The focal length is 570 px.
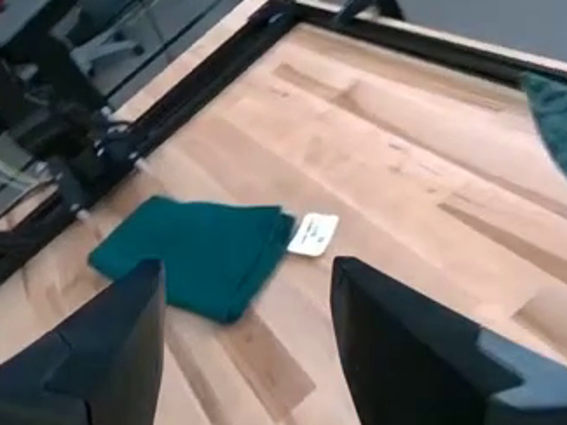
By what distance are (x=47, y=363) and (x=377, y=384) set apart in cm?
4.9

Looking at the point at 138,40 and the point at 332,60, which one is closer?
the point at 332,60

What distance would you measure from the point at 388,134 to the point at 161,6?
3280 millimetres

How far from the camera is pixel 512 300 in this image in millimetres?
436

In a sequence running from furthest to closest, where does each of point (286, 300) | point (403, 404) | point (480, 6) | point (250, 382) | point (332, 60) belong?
point (480, 6) > point (332, 60) > point (286, 300) > point (250, 382) > point (403, 404)

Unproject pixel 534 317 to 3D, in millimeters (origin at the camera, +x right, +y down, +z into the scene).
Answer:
(170, 72, 422)

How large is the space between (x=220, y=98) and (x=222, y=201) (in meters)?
0.21

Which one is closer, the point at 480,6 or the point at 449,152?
the point at 449,152

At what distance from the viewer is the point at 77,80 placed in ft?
3.90

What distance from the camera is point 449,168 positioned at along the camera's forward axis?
53.7 centimetres

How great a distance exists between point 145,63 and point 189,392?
284.3cm

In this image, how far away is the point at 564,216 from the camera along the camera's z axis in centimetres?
45.8

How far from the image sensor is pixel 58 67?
115.4 centimetres

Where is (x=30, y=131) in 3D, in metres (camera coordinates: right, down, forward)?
(-0.312, -0.100, 0.659)

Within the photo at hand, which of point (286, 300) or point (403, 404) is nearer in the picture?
point (403, 404)

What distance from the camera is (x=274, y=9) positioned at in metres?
0.85

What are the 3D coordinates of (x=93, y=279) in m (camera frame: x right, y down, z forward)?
(-0.232, 0.082, 0.671)

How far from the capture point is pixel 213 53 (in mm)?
865

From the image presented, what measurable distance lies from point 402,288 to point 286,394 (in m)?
0.40

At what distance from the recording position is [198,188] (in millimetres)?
688

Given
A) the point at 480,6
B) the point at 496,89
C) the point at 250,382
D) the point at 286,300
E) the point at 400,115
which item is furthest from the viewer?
the point at 480,6

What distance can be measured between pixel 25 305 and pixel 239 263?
331 mm

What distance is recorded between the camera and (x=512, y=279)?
1.463ft
